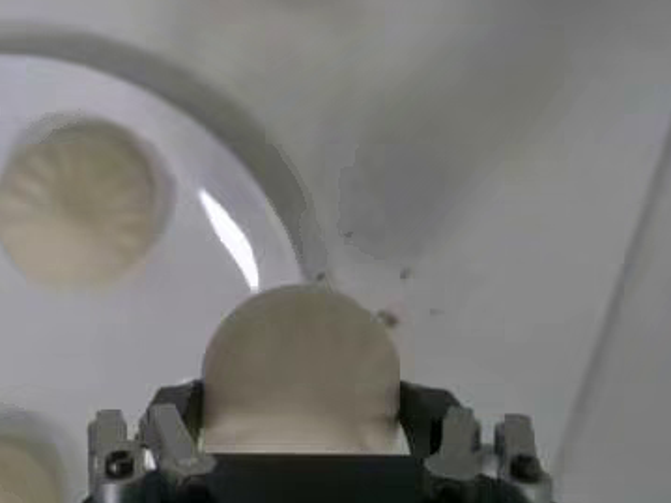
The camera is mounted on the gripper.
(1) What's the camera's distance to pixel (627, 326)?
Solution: 17.2 in
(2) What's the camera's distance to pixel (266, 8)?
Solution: 14.0 in
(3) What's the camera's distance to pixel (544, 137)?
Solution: 16.3 in
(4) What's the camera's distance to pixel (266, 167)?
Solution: 14.2 in
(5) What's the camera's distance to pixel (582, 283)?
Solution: 16.8 in
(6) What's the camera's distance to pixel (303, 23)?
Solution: 14.3 in
